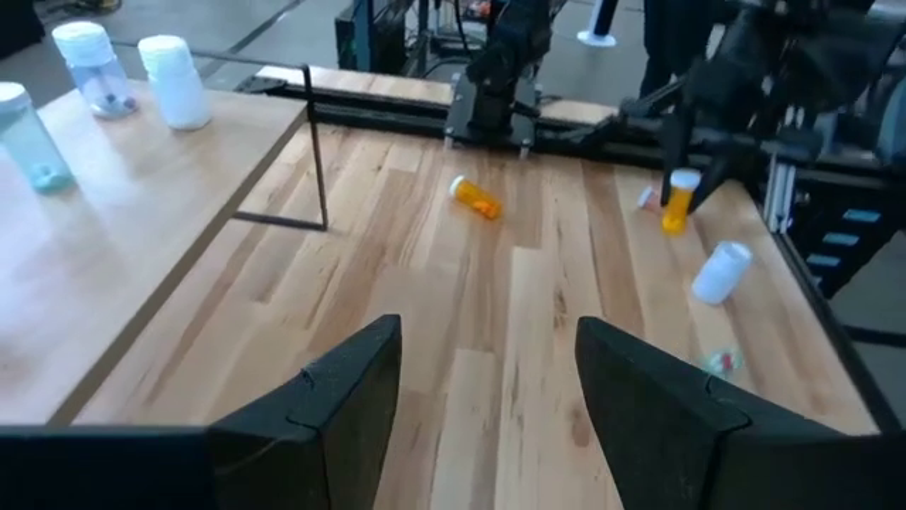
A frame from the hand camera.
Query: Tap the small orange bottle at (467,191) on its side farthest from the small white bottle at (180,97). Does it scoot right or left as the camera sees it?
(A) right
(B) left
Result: B
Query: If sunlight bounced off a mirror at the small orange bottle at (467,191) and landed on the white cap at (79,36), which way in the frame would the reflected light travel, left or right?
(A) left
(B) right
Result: A
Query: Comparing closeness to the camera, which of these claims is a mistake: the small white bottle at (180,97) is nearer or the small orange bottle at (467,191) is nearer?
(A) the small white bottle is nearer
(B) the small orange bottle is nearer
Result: B
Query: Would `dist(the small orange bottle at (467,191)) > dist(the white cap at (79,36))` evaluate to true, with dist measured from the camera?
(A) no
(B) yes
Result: B
